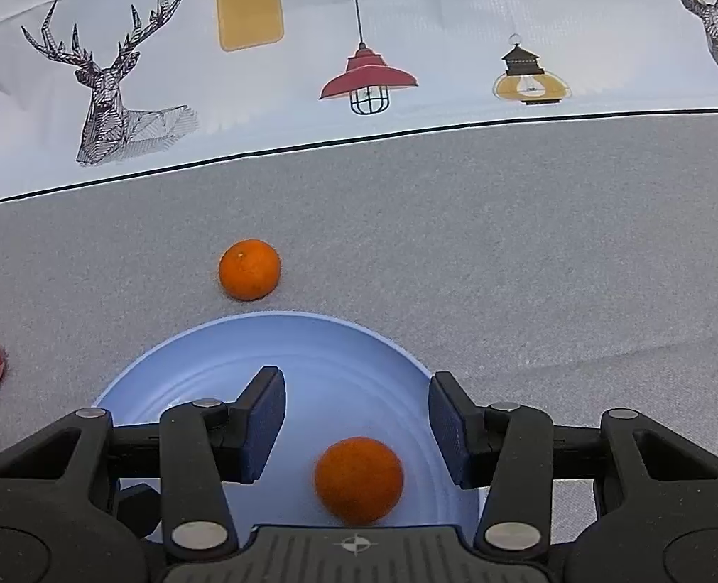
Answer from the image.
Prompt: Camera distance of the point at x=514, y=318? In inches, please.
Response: Around 11.1 inches.

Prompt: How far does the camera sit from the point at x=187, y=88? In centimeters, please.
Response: Around 44.4 centimeters.

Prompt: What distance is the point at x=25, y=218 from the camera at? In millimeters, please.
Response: Around 396 millimeters.

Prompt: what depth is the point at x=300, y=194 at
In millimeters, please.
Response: Around 366 millimeters.

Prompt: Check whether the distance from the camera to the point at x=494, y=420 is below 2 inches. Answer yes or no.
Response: No.

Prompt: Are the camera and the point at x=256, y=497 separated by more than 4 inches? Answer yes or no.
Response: Yes.

